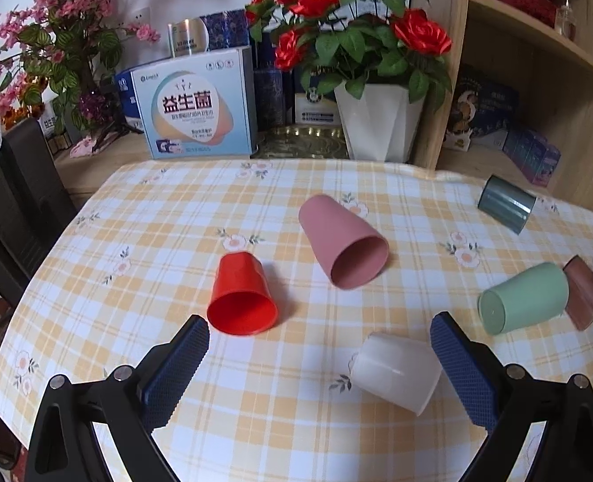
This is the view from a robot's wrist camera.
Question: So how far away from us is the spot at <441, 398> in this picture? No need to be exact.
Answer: Approx. 20 centimeters.

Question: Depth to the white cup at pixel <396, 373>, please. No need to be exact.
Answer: Approx. 18 centimeters.

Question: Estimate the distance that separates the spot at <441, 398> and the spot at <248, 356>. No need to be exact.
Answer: Approx. 19 centimeters.

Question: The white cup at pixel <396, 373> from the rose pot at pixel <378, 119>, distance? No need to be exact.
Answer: Approx. 39 centimeters.

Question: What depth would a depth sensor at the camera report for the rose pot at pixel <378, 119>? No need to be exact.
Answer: Approx. 41 centimeters.

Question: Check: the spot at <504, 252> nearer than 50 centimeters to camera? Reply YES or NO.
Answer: YES.

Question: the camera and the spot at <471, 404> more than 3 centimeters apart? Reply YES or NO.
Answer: YES.

